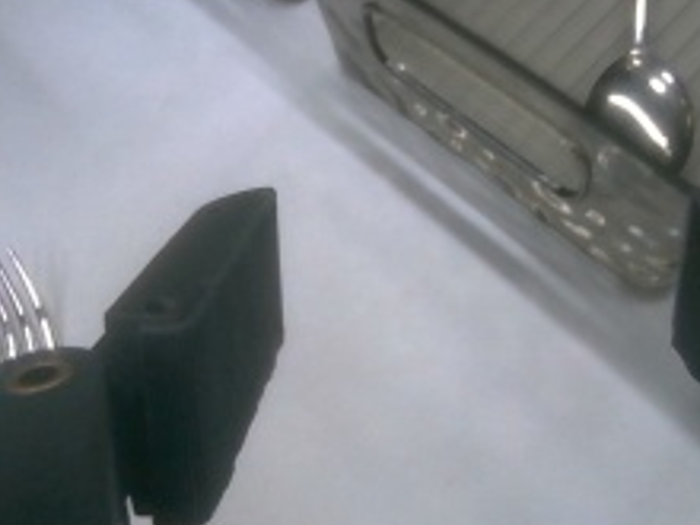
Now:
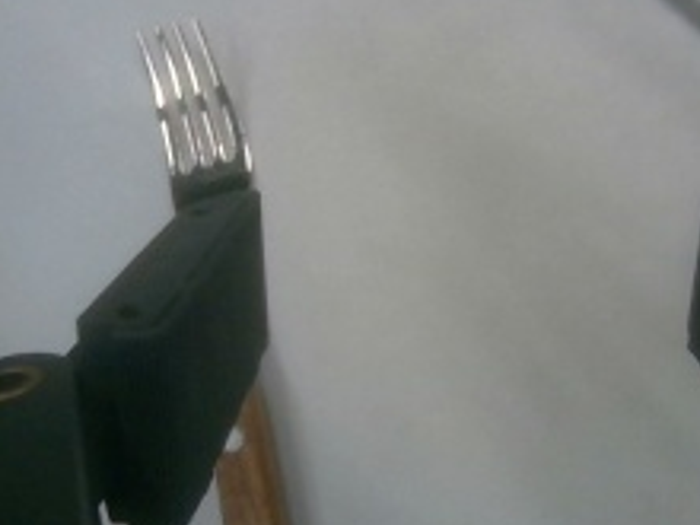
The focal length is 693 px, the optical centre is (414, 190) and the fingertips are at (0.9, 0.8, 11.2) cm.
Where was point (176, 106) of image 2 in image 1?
[1, 327]
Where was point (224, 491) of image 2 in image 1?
out of view
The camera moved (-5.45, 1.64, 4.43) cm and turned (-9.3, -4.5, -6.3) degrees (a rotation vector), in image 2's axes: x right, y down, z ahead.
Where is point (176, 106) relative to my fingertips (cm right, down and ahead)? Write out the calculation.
Match in image 1: (1, 327)
Lens distortion: small
With the camera's turn undone = (1, 327) rotated by (9.3, 4.5, 6.3) degrees = (71, 169)
Shift in x = 71 - 176 = -105 px
Pixels from centre = 71 - 414 = -343 px
Depth = (focal length * move right - pixels from centre * move ahead) / shift = (693 * (-5.45) - (-343) * 4.43) / (-105) = (-3776.85 - (-1519.49)) / (-105) = -2257.36 / (-105) = 21.5 cm
Right of the camera = (x - centre x) * depth / focal length = (176 - 414) * 21.5 / 693 = -7.4 cm
Down from the camera = (y - centre y) * depth / focal length = (106 - 190) * 21.5 / 693 = -2.6 cm
Offset = (right, down, depth) - fingertips = (-7.4, -2.6, 21.5) - (0.9, 0.8, 11.2) = (-8.3, -3.4, 10.3) cm
Between the fingers? no
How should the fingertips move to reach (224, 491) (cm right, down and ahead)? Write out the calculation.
Match in image 1: out of view, so can't triangulate
Estimated depth ~ 16.1 cm
Right of the camera = (x - centre x) * depth / focal length = (224 - 414) * 16.1 / 693 = -4.4 cm
Down from the camera = (y - centre y) * depth / focal length = (491 - 190) * 16.1 / 693 = 7.0 cm
Offset = (right, down, depth) - fingertips = (-4.4, 7.0, 16.1) - (0.9, 0.8, 11.2) = (-5.3, 6.2, 4.9) cm
Between the fingers? no
